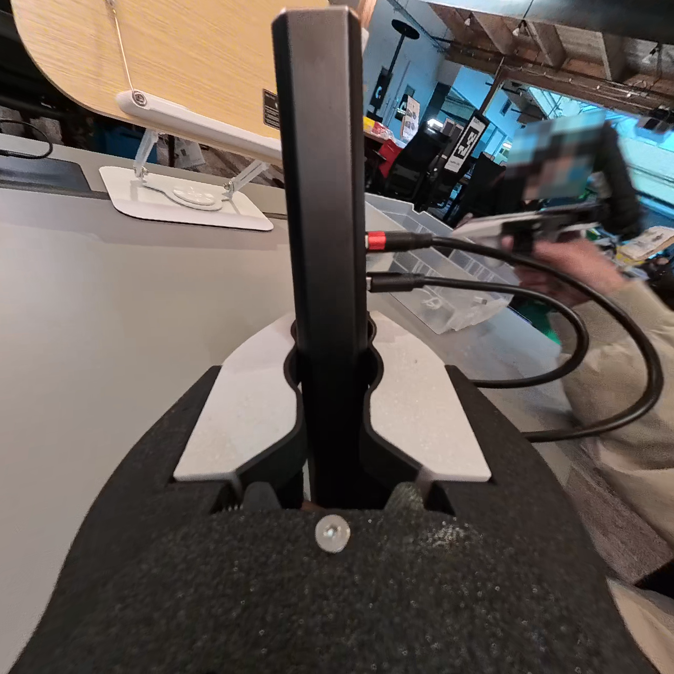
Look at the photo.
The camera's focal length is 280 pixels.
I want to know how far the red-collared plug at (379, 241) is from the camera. ~10.0cm
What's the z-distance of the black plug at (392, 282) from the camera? ~11.1cm
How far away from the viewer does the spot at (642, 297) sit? ~30.5cm
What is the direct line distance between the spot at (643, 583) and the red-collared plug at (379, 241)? ~58.2cm
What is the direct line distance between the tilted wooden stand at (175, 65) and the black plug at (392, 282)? ~38.2cm
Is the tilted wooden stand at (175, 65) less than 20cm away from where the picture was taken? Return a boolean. false
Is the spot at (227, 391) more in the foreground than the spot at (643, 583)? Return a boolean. true
